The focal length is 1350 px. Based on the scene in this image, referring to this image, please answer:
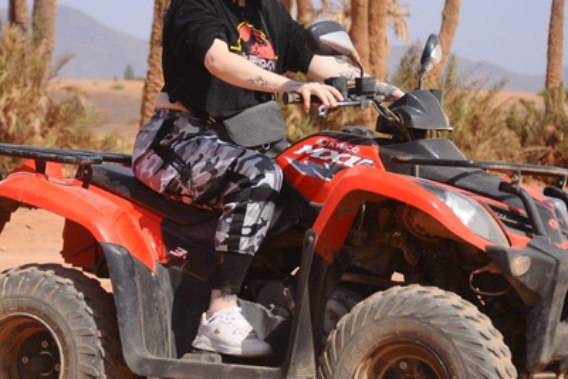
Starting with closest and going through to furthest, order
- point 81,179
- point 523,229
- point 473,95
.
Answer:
point 523,229, point 81,179, point 473,95

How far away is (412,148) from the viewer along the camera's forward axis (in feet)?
19.4

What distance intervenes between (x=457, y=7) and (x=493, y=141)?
1224 centimetres

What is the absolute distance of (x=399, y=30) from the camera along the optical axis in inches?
1822

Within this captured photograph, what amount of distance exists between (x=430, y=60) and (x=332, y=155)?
1.99 feet

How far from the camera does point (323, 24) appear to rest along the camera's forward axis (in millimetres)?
5938

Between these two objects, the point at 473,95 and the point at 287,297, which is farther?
the point at 473,95

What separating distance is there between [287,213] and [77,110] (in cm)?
1821

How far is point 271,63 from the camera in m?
6.48

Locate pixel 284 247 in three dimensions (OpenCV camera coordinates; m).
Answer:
(0.00, 0.28, 6.40)

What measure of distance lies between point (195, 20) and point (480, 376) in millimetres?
2085

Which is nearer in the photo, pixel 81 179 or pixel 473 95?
pixel 81 179

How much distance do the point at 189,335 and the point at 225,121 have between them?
105 centimetres

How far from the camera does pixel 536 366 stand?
5572 mm

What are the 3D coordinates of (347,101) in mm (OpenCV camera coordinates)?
(270, -377, 5772)

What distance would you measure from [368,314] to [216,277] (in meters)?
0.85

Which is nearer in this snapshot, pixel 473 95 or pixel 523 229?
pixel 523 229

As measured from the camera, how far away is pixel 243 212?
19.8ft

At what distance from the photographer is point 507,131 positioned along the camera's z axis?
95.5 ft

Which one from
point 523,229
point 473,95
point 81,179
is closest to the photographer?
point 523,229

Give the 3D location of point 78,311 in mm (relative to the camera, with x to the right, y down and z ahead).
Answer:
(-973, 579, 6376)

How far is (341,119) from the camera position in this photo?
2248 cm

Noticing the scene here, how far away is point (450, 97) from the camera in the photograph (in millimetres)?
25453
